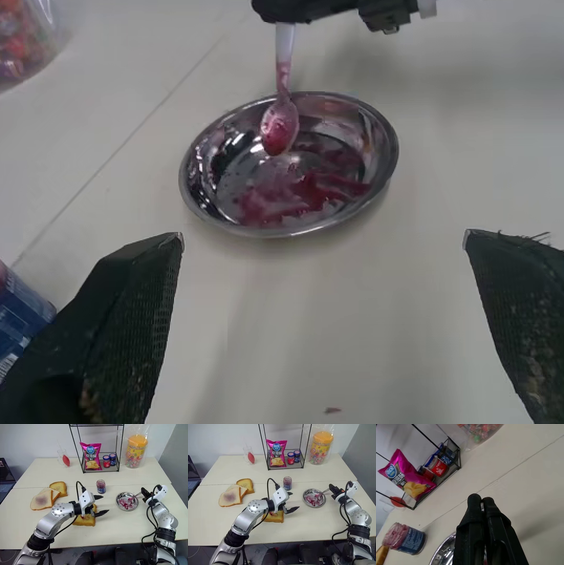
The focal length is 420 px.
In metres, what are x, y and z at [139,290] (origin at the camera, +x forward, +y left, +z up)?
(0.075, 0.025, -0.014)

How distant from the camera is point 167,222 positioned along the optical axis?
0.275 m

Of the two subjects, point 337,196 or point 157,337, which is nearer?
point 157,337

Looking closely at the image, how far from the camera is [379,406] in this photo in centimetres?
17.4

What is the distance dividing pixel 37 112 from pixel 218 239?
0.290m

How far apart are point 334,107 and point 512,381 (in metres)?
0.229

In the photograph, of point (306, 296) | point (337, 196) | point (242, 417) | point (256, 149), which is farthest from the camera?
point (256, 149)

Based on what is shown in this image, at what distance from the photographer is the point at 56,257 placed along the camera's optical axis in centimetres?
27.2

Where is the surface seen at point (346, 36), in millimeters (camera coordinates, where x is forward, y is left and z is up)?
(407, -64, 174)

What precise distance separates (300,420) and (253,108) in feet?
0.676

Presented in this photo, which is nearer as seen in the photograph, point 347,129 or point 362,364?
point 362,364

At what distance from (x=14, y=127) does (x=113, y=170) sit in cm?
15.9

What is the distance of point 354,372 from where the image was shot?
18.6 cm

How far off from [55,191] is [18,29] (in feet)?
0.862

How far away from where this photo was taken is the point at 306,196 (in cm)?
25.7

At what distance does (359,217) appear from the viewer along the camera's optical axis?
24.7 cm

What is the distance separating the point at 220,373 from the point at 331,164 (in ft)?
0.476

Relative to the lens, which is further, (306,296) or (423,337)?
(306,296)

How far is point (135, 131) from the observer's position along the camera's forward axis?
1.188ft

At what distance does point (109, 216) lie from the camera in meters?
0.292

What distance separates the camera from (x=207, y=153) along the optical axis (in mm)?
283

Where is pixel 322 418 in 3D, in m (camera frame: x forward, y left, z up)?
(0.175, -0.017, -0.087)

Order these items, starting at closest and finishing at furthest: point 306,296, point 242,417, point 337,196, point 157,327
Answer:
point 157,327 < point 242,417 < point 306,296 < point 337,196
